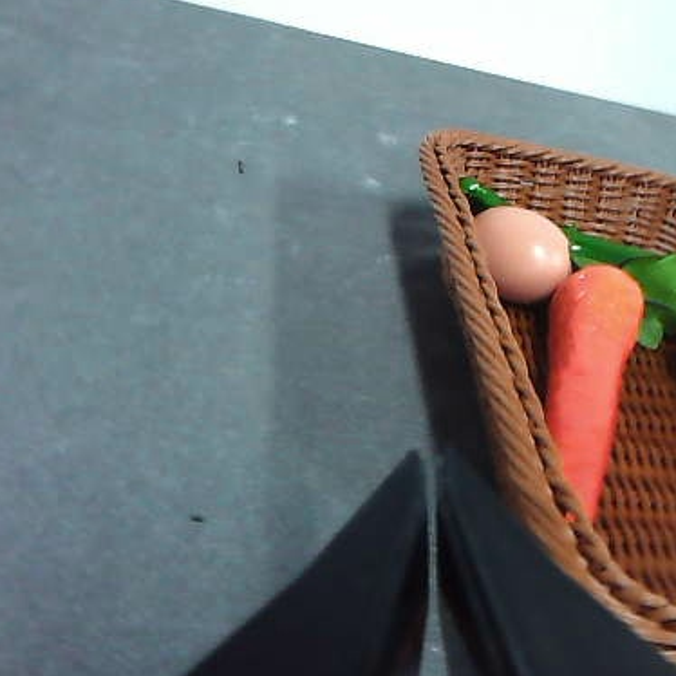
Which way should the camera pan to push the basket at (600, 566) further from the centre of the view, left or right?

left

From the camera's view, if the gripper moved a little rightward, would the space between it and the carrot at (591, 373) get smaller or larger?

smaller

